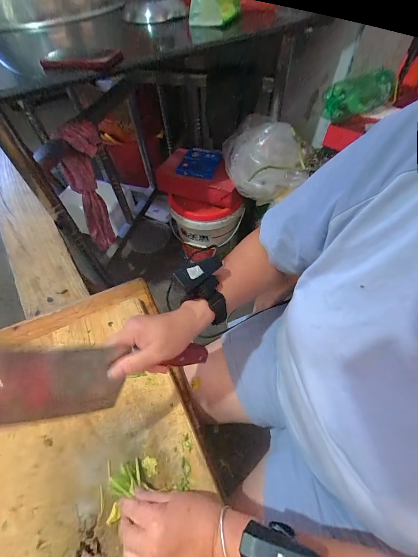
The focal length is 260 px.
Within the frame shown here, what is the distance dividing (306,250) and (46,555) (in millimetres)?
504

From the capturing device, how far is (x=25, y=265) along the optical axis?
0.66 metres

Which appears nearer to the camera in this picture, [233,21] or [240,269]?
[240,269]

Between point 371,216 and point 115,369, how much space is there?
0.30 meters

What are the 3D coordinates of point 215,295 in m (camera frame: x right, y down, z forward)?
(0.009, 0.023, 0.344)

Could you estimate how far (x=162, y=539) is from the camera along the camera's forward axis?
10.75 inches

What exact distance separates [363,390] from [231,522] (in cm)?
21.4

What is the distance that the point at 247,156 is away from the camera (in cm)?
78.2

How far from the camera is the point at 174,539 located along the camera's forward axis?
275 mm

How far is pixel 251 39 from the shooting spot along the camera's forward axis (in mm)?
611

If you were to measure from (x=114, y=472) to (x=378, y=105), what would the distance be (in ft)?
3.68

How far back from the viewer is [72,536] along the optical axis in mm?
332

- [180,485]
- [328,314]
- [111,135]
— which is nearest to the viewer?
[328,314]

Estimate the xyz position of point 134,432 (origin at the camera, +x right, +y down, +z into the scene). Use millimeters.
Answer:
(-114, 237, 392)

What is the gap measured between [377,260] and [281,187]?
2.159 feet

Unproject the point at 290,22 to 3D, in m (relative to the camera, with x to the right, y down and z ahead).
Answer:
(0.205, -0.644, 0.644)

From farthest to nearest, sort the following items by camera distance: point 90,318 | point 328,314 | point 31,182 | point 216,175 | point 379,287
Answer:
point 216,175, point 31,182, point 90,318, point 328,314, point 379,287

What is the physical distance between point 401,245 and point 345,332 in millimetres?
95

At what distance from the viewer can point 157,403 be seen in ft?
1.36

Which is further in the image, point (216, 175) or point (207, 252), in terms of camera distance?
point (207, 252)

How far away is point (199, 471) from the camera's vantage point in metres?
0.36

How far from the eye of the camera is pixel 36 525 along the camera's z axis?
338 mm

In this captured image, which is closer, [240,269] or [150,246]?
[240,269]
